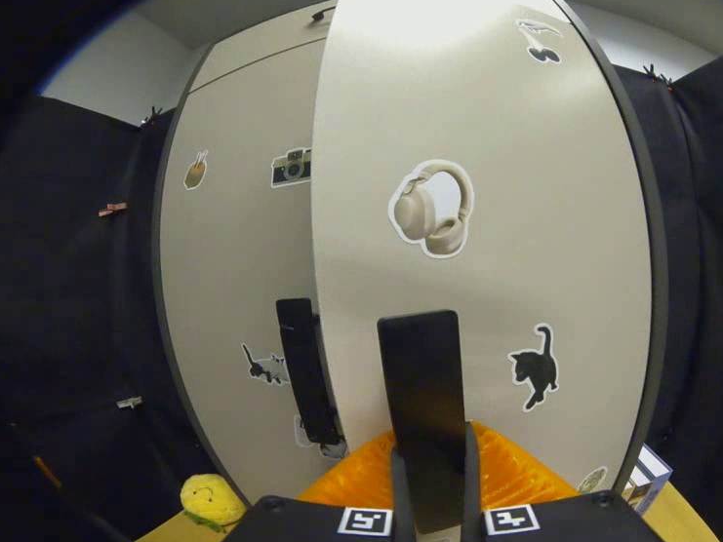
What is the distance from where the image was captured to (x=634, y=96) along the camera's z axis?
57.0 centimetres

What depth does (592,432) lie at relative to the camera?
0.429 feet

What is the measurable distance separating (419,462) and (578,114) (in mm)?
219

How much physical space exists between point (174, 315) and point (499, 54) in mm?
339

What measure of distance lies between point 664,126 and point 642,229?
970 mm

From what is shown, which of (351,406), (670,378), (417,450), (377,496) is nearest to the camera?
(377,496)

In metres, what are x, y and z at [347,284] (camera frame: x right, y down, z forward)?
(-0.006, 0.006, 0.125)

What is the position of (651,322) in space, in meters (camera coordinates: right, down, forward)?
(0.181, 0.036, 0.132)

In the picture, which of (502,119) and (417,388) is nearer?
(417,388)

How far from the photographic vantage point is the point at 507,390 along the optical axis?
0.424 ft

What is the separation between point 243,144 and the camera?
236mm

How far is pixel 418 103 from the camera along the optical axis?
12.9 cm

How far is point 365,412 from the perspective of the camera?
0.408 feet

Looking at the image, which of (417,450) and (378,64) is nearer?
(417,450)

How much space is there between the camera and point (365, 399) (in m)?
0.125

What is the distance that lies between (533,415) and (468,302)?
0.083 meters

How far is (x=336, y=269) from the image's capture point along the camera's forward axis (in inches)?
4.91

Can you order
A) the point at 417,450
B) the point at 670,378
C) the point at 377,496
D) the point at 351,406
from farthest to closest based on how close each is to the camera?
the point at 670,378 → the point at 351,406 → the point at 417,450 → the point at 377,496

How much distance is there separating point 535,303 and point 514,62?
0.161 metres

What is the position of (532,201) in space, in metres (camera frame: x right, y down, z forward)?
(0.079, -0.039, 0.129)

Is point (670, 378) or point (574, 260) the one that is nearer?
point (574, 260)

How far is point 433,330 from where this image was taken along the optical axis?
104 mm

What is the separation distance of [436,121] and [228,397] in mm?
282
